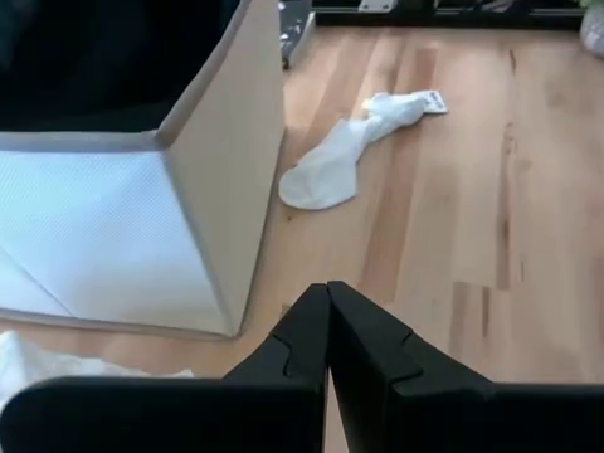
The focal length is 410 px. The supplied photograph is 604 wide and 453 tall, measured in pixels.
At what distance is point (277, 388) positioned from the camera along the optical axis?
0.035 metres

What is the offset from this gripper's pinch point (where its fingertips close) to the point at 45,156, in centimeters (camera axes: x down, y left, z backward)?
(-5.4, 13.1, -8.3)

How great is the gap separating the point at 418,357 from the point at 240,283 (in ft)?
0.903

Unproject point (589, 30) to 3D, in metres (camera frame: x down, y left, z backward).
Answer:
(-0.273, -0.400, -0.582)

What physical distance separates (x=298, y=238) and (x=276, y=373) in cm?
34.1

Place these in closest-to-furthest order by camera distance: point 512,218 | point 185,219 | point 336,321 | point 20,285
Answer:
point 336,321 → point 185,219 → point 20,285 → point 512,218

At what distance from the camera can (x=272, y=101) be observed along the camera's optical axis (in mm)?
398

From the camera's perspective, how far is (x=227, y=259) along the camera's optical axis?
28.7 centimetres

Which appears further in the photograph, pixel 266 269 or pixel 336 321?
pixel 266 269

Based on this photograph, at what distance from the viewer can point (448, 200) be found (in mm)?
421

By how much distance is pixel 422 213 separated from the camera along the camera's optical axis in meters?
0.411

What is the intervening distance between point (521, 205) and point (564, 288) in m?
0.097

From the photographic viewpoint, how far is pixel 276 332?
7.4 cm

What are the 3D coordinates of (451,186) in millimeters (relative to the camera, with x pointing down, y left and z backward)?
(-41, -156, -433)

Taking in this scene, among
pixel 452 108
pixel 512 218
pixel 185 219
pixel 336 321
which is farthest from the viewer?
pixel 452 108

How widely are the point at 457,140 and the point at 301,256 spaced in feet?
0.800

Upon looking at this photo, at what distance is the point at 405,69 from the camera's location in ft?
1.969

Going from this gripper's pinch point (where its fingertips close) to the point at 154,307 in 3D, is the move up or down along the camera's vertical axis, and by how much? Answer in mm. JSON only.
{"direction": "down", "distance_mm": 42}

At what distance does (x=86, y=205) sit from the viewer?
0.219 meters

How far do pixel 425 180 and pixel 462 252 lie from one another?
100 mm

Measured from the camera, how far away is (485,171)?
1.465 ft

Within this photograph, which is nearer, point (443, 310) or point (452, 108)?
point (443, 310)

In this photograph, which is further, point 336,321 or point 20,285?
point 20,285

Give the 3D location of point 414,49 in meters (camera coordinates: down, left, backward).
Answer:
(-0.273, -0.174, -0.638)

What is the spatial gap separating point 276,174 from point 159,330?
215 millimetres

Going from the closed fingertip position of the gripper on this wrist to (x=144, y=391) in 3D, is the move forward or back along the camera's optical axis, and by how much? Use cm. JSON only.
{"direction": "back", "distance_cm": 7.6}

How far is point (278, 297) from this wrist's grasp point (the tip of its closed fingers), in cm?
25.3
